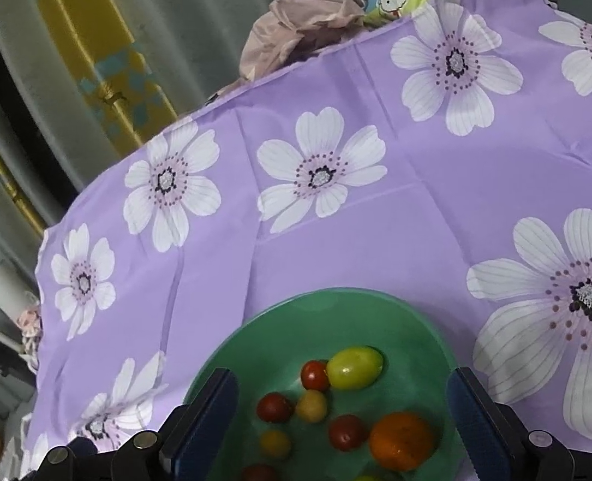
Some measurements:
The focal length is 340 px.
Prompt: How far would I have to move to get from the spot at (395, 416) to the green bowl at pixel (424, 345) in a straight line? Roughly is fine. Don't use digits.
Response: Two inches

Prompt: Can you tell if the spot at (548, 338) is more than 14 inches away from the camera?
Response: No

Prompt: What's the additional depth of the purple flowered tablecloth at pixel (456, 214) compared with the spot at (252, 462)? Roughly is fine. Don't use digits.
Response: Five inches

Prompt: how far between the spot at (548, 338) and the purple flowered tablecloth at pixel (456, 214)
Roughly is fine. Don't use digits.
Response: Eight inches

